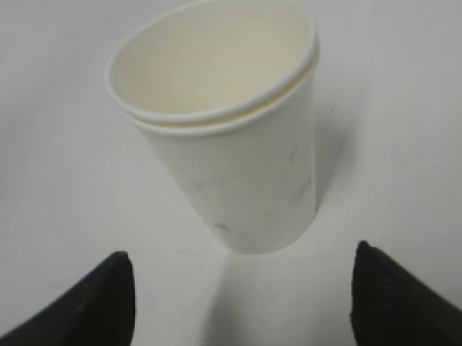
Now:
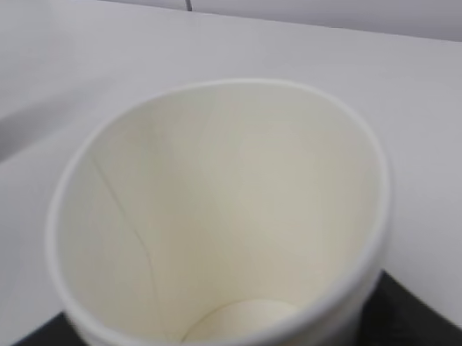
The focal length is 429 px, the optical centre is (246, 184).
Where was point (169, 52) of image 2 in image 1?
[30, 22]
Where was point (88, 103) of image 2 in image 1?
out of view
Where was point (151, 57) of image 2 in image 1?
[15, 30]
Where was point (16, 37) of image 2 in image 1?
out of view
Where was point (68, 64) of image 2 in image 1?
out of view
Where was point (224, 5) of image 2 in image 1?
out of view
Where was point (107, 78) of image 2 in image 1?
out of view
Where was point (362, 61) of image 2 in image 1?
out of view
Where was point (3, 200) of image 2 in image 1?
out of view
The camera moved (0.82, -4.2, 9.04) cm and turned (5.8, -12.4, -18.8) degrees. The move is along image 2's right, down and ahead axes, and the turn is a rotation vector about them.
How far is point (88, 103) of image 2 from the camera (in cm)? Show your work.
In image 1: out of view, so can't triangulate
Depth by eye ≈ 32.7 cm
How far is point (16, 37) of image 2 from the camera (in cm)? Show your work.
In image 1: out of view, so can't triangulate
Depth by eye ≈ 49.8 cm
